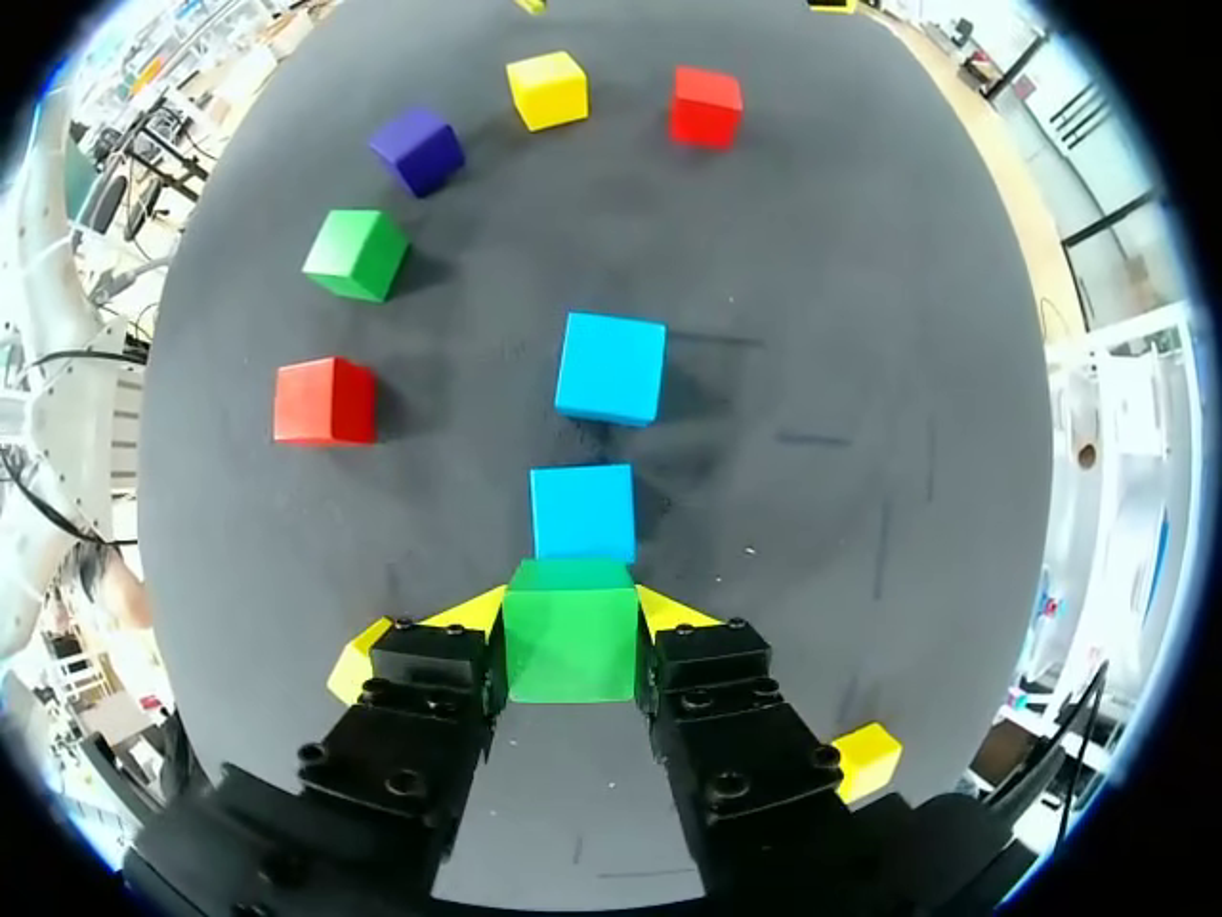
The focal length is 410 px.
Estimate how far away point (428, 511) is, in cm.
14.7
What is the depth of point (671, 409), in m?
0.146
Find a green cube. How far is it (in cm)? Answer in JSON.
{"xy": [354, 258], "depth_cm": 12.1}
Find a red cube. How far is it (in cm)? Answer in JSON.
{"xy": [325, 396], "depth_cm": 12.0}
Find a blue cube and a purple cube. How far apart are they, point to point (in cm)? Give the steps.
Blue cube: at (613, 354), depth ~ 11.8 cm
Purple cube: at (417, 144), depth ~ 12.3 cm
Difference across the image ~ 12.6 cm
Depth difference = 12.3 - 11.8 = 0.5 cm
Distance = sqrt(difference across the image**2 + depth difference**2) = sqrt(12.6**2 + 0.5**2) = 12.6 cm
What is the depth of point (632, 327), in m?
0.118
